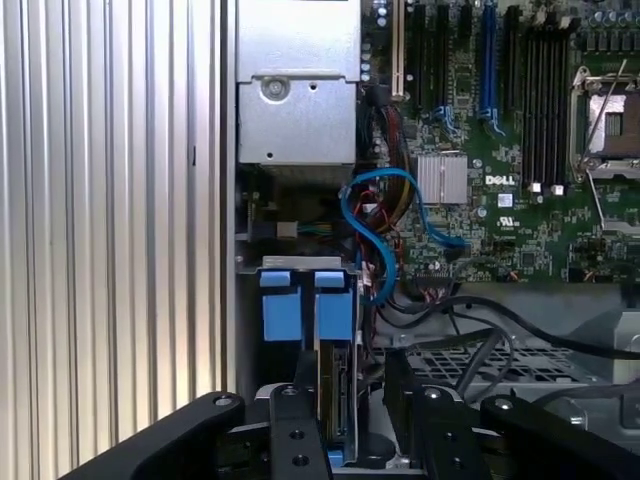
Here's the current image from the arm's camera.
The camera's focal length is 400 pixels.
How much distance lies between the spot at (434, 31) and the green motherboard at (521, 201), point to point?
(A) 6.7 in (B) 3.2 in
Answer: (A) 6.7 in
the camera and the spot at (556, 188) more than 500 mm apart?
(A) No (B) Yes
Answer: (A) No
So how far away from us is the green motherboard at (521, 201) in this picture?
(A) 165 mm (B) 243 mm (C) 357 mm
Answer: (C) 357 mm
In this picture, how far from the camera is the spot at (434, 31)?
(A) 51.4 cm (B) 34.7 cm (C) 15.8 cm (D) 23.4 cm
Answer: (B) 34.7 cm
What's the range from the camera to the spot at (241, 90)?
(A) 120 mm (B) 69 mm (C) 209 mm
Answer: (C) 209 mm
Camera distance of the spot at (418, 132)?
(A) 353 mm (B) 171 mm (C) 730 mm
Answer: (A) 353 mm
